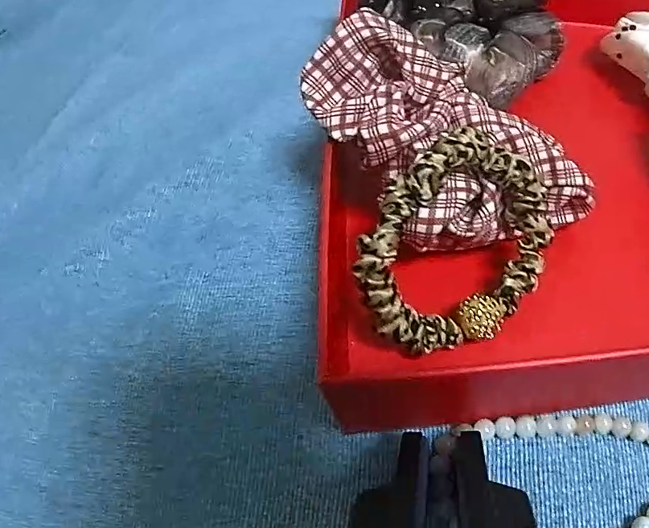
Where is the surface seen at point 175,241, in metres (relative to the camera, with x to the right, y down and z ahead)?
(-0.056, -0.009, 0.181)

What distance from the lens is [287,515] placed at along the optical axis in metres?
0.116

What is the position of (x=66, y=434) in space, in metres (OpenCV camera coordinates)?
(-0.087, 0.051, 0.139)

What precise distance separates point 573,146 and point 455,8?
0.080 meters

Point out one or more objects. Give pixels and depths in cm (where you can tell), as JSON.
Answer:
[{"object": "red tray", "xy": [607, 377], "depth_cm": 10.2}, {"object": "blue cloth", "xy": [84, 305], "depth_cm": 17.0}, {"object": "blue bed", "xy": [44, 265], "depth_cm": 18.7}, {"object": "pale bead bracelet", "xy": [615, 482]}]

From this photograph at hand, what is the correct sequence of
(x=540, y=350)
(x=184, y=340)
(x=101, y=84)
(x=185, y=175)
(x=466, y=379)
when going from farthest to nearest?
(x=101, y=84), (x=185, y=175), (x=184, y=340), (x=540, y=350), (x=466, y=379)

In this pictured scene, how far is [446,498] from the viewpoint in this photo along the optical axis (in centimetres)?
11.2

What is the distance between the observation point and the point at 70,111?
0.263 m

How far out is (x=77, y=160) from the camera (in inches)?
8.97

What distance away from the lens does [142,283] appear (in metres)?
0.171

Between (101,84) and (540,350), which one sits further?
(101,84)

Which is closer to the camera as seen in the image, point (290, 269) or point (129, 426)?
point (129, 426)

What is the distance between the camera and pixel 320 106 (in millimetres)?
146

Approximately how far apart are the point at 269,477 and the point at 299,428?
1.6 centimetres

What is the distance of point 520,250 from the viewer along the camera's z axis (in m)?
0.132

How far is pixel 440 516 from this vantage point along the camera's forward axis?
0.111 m

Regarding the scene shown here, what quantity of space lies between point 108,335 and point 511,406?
0.432ft

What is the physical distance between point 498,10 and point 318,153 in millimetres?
101
